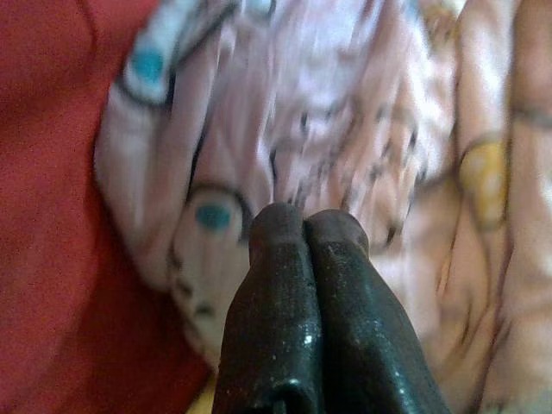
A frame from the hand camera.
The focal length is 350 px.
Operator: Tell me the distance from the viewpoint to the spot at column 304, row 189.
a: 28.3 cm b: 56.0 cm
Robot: a
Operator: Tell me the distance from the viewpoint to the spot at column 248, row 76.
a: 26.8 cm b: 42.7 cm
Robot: a
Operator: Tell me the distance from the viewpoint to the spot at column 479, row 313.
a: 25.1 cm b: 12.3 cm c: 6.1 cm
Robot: a
